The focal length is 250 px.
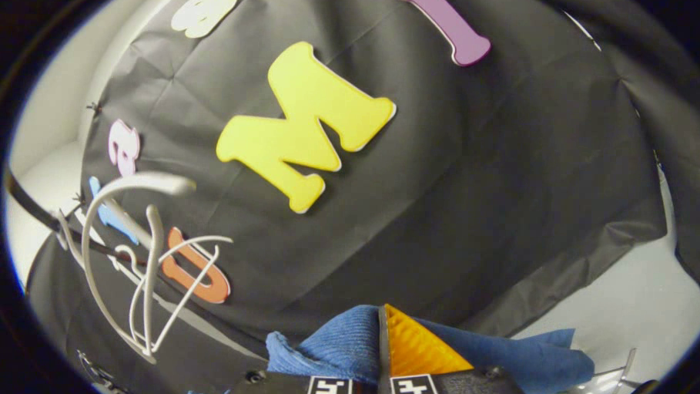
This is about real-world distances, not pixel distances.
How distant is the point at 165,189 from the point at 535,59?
3.583 ft

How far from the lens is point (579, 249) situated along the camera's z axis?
62.2cm

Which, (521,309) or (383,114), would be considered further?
(521,309)

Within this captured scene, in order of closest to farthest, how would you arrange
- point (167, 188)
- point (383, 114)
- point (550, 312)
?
point (383, 114)
point (167, 188)
point (550, 312)

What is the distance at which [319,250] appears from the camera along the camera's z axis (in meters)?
0.61

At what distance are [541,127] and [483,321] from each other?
871 millimetres

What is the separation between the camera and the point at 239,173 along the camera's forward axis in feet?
1.78

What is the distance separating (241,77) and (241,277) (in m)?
0.63

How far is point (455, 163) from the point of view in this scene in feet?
1.73

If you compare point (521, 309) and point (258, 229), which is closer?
point (258, 229)

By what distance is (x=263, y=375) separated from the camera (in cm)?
6.0

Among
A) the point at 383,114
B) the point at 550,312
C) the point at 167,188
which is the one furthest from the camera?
the point at 550,312

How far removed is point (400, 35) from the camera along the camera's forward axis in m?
0.42

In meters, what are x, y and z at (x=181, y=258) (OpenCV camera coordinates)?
(-0.583, 0.224, 0.671)

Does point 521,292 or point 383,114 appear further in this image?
point 521,292

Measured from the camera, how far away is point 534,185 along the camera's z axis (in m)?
0.55

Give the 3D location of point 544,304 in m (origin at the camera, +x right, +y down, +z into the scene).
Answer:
(0.787, 0.490, 0.672)

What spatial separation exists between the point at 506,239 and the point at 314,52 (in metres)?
0.76

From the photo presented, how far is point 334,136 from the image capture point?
1.650 ft

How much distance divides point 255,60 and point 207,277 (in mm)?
743

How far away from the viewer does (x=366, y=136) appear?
1.625 feet

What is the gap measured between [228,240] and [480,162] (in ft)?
2.29

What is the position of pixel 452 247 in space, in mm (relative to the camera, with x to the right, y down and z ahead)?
(277, 153, 614)
